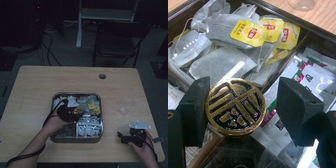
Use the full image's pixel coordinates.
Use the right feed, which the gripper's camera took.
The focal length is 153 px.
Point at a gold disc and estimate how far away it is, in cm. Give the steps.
Location: (234, 106)
Endpoints: (205, 107), (265, 107)
Size in the image = 265 - 205 = 60 px
Actual size ≈ 2.9 cm
Distance from the camera = focal length · actual size / size in the image = 153 · 2.9 / 60 = 7.4 cm
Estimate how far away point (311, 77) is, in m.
0.148
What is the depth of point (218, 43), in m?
0.153
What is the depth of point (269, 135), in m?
0.115
